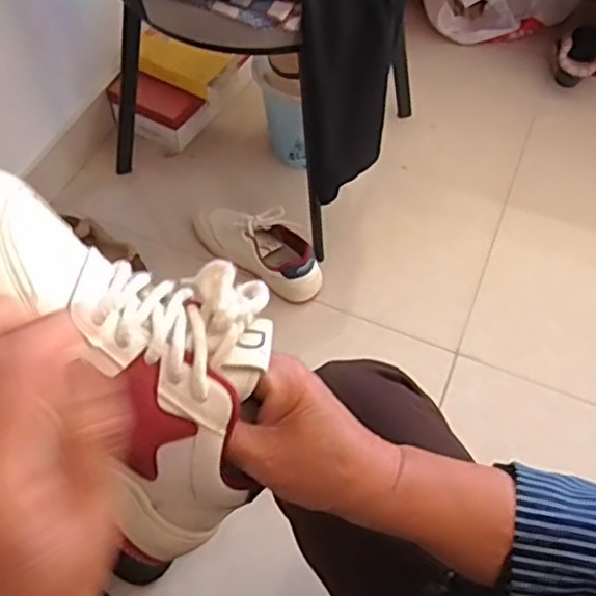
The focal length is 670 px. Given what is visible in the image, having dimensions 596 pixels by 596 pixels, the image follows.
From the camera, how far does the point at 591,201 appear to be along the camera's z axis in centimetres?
149.5

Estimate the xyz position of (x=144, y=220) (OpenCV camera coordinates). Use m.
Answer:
(-0.301, -0.152, 1.299)

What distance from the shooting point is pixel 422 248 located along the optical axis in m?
1.20

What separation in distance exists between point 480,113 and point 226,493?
48.11 inches

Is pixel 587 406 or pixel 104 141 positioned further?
pixel 104 141

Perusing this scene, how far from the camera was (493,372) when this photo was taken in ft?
3.41

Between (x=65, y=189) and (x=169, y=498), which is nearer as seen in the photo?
(x=169, y=498)

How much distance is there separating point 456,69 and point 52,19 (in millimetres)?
807

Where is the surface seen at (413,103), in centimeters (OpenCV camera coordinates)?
(23.2, -39.3, 134.6)

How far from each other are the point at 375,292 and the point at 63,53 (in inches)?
27.54

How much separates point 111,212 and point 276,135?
351 mm

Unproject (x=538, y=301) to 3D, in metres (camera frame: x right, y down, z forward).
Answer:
(0.387, 0.004, 1.114)

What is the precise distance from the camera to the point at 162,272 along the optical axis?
3.809ft

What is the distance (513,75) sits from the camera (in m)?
1.42

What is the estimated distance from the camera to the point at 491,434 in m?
0.99

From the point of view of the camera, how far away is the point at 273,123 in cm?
123.6

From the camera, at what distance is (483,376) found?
1.04m

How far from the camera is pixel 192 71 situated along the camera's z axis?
4.014 ft

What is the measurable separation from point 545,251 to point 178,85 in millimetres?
737

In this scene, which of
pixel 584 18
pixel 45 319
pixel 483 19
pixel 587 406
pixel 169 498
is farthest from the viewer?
pixel 483 19

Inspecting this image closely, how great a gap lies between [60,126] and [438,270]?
725 mm

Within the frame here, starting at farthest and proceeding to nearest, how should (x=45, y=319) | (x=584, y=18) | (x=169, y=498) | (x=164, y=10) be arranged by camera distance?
(x=584, y=18) → (x=164, y=10) → (x=169, y=498) → (x=45, y=319)

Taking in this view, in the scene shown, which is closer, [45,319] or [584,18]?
[45,319]
